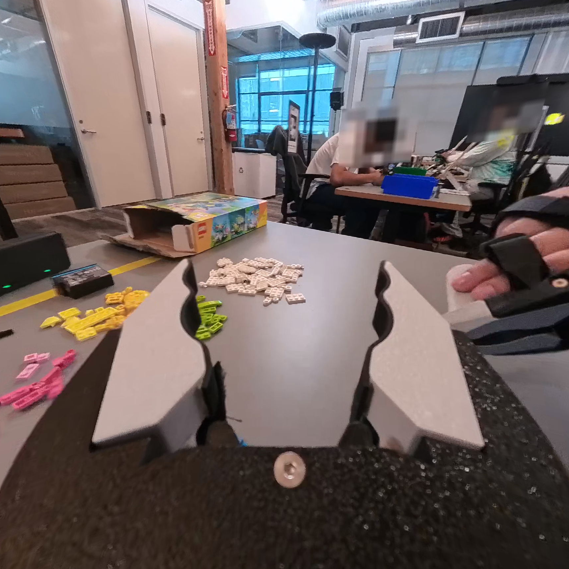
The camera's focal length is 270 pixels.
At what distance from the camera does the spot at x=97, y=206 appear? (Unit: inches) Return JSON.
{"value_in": 137.2}
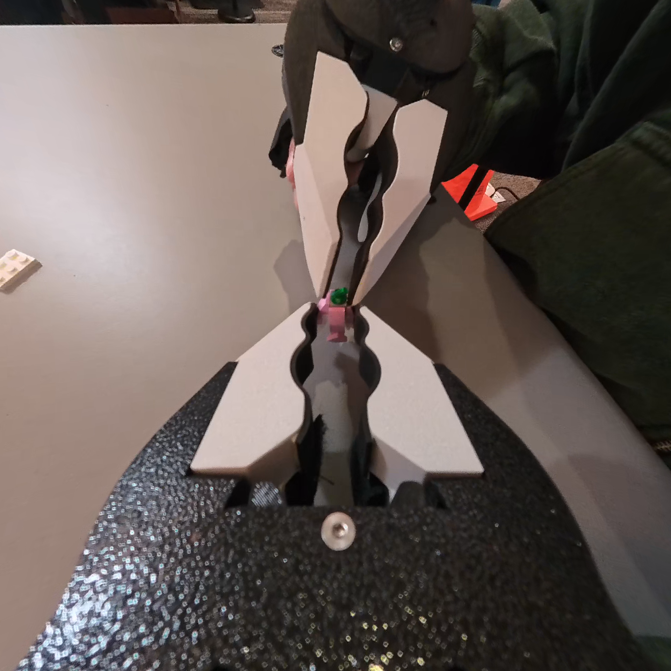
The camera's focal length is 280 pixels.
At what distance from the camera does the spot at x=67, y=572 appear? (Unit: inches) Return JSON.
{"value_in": 4.4}
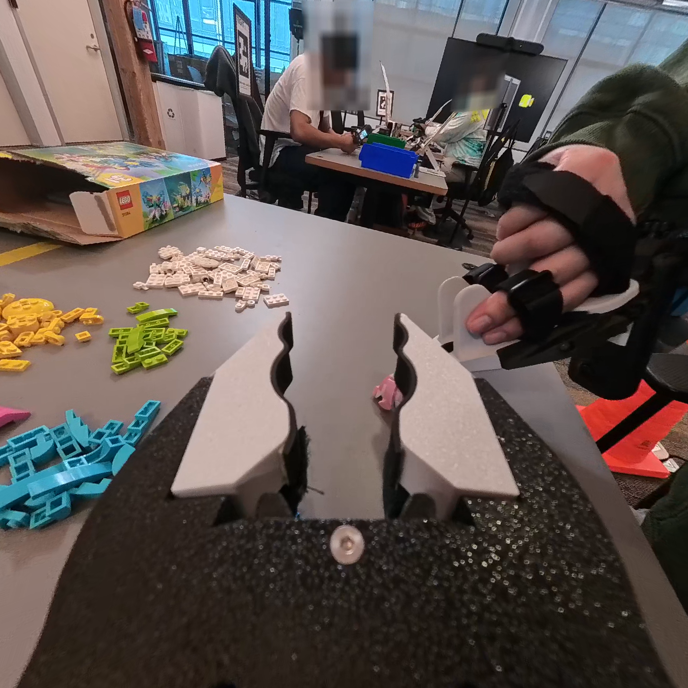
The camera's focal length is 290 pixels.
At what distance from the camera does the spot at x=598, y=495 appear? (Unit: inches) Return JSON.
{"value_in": 8.0}
